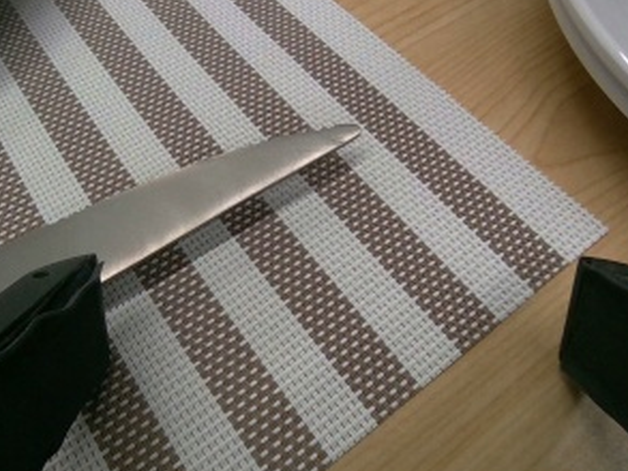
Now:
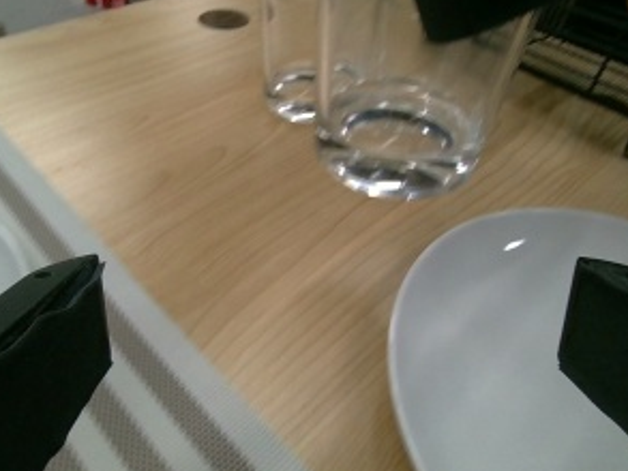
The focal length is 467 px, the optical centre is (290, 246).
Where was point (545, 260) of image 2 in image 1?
out of view
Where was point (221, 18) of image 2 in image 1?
out of view
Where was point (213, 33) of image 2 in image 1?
out of view
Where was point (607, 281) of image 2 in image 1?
on the gripper
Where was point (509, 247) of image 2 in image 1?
out of view
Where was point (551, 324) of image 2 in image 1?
out of view
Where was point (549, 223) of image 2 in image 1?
out of view
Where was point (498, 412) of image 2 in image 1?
out of view
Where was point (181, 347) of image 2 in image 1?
out of view
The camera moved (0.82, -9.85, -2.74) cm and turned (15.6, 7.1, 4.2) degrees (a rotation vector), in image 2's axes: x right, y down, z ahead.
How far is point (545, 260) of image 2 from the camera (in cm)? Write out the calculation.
Match in image 1: out of view, so can't triangulate
Depth by eye ~ 23.7 cm
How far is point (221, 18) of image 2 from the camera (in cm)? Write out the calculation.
Match in image 1: out of view, so can't triangulate
Depth by eye ~ 44.5 cm
